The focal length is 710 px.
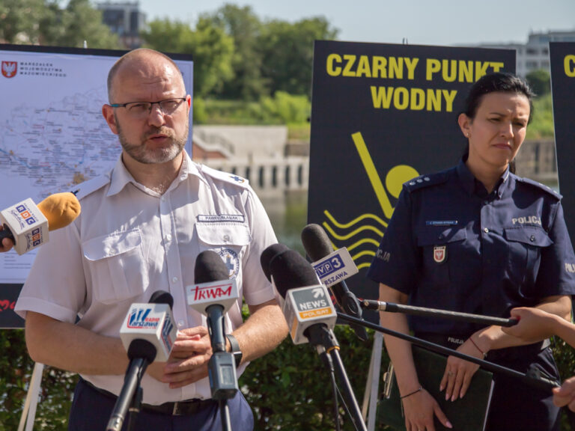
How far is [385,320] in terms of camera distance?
8.53 ft

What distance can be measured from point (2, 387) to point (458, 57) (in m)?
3.04

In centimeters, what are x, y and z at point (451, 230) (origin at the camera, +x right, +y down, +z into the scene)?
(58, 5, 253)

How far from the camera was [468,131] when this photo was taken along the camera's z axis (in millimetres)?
2652

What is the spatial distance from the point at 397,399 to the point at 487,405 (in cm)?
36

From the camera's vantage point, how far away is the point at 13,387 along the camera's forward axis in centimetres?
380

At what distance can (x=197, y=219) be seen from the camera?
2.22 metres

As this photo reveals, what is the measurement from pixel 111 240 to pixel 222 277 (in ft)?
2.27

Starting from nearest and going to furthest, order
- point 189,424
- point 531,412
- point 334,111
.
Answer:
point 189,424 → point 531,412 → point 334,111

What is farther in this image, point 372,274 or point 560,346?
point 560,346

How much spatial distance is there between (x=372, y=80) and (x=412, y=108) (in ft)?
0.90

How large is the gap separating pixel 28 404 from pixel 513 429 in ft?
7.44

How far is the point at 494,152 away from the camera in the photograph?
254 cm

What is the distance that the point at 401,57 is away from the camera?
12.8 feet

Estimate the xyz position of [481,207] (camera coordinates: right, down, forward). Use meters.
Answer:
(0.70, -0.03, 2.56)

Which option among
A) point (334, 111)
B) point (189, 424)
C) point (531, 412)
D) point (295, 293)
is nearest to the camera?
point (295, 293)

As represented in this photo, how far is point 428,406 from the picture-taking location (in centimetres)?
245

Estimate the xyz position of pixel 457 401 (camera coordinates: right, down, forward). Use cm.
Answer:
(58, 64, 243)

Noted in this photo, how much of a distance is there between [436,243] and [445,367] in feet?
1.41

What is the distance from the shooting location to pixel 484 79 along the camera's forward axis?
260 cm

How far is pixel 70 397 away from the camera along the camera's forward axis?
387 cm

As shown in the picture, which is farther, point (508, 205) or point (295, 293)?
point (508, 205)

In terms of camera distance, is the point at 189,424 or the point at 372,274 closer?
the point at 189,424
